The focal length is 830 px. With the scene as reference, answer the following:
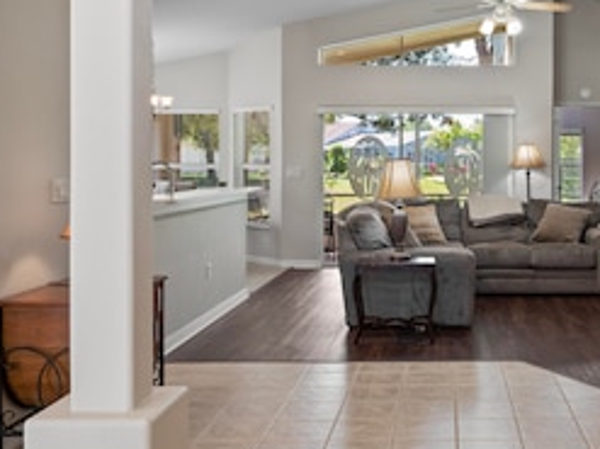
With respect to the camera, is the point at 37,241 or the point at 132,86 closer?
the point at 132,86

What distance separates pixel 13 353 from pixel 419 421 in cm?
185

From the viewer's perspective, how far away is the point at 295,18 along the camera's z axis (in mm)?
9502

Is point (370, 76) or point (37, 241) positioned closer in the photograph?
point (37, 241)

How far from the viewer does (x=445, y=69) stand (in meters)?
9.75

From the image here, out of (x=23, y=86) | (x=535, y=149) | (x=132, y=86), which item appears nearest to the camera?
(x=132, y=86)

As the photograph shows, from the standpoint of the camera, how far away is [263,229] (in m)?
10.2

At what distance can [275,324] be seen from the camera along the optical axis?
6.74 metres

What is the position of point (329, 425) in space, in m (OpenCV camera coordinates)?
(0.16, 0.98, 4.17)

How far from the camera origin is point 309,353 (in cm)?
575

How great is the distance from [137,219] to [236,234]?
5.12 metres

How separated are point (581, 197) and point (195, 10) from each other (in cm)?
524

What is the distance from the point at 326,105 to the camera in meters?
9.84

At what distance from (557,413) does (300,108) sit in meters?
6.30

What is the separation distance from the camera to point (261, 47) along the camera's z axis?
10177 mm

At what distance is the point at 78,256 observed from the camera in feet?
7.78

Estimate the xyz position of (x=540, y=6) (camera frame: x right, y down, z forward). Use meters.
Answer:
(2.00, -1.83, 6.65)

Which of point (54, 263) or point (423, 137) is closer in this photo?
point (54, 263)

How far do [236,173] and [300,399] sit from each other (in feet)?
20.6

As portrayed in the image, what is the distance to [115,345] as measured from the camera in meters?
2.36

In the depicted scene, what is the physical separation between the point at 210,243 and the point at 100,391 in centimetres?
436

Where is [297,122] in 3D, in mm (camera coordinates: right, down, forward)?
(7, -1195, 9845)

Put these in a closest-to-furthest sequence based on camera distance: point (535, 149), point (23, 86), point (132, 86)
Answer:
1. point (132, 86)
2. point (23, 86)
3. point (535, 149)
